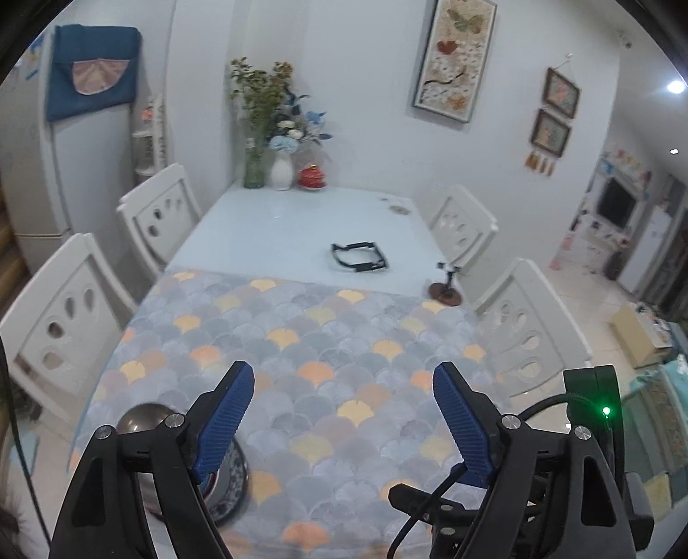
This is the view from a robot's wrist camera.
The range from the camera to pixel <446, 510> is 9.8 cm.
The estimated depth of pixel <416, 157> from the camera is 107.3 cm.
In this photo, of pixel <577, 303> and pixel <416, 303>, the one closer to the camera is pixel <416, 303>.
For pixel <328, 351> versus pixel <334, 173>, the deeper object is pixel <334, 173>.
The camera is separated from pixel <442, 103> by 89.9 cm.
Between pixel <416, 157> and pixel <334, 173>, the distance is 36.0 cm.
